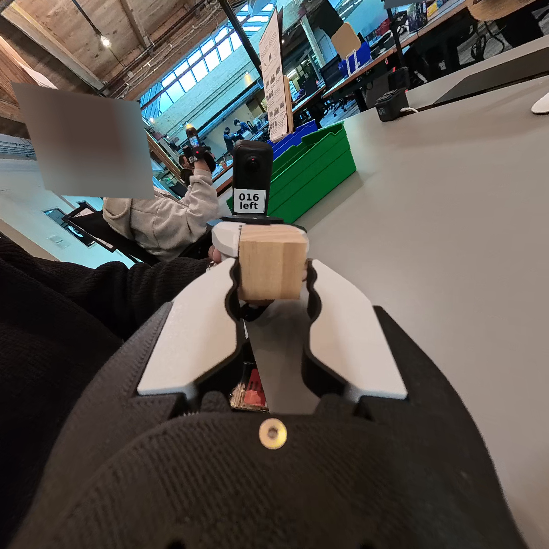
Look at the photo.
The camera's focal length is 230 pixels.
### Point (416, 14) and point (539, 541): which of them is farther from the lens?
point (416, 14)

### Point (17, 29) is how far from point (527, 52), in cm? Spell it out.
five hundred three centimetres

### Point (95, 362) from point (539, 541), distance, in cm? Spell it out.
thirty-seven centimetres

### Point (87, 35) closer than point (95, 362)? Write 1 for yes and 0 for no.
0

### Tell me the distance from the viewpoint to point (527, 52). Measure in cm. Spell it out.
forty-three centimetres

